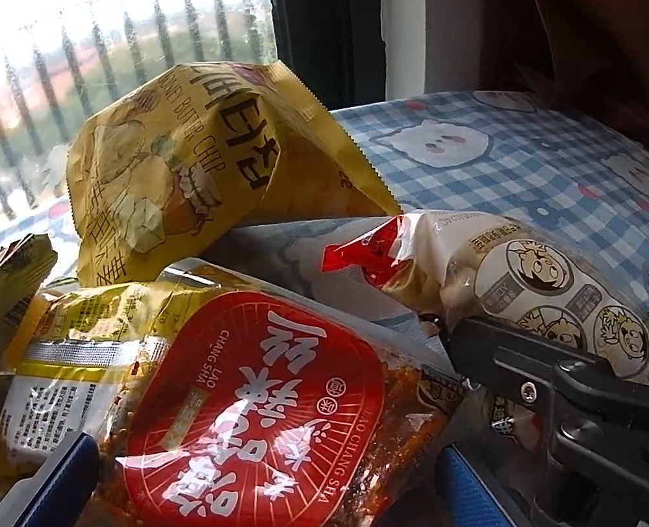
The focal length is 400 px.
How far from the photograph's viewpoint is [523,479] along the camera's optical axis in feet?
0.360

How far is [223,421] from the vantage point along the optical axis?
0.324ft

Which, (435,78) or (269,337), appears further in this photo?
(435,78)

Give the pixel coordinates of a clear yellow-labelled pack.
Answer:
(82, 367)

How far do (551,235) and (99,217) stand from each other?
25.2cm

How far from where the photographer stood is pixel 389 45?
0.468 m

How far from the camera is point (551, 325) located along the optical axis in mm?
94

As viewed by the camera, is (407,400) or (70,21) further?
(70,21)

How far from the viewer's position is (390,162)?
0.926ft

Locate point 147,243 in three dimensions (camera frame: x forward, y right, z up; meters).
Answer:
(0.158, -0.074, 0.010)

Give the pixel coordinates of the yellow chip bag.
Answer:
[199, 178]

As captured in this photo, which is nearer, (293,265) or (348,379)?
(348,379)

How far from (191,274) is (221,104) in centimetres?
8.5

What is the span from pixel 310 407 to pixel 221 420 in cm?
2.4

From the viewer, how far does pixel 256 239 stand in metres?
0.213

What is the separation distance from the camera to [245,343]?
0.113 metres

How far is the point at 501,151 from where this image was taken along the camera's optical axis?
0.304m

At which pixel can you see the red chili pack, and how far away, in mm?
[264, 426], 97 mm

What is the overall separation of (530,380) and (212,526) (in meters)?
0.082

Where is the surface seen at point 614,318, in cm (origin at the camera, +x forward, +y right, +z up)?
(9.1, 8.3, -1.1)
